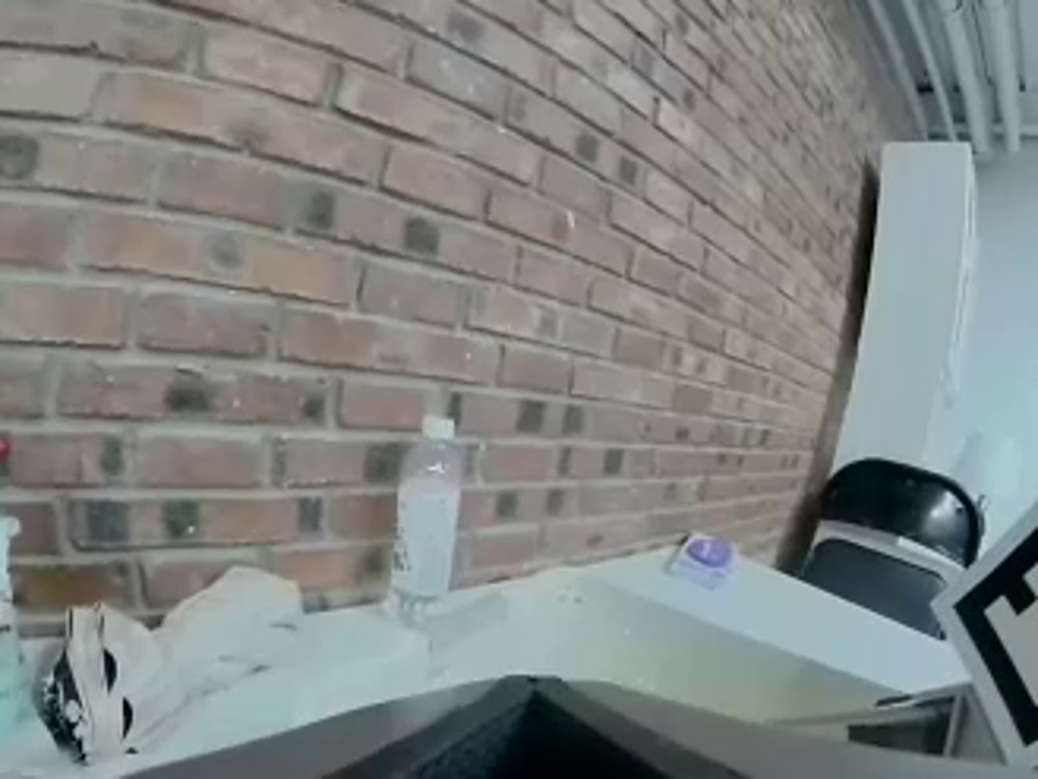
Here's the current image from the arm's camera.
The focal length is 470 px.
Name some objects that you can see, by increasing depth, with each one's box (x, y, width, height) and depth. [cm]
clear plastic bottle: [391, 416, 73, 212], 46.0 cm
purple small box: [666, 533, 69, 57], 77.8 cm
black chair: [798, 457, 183, 180], 110.8 cm

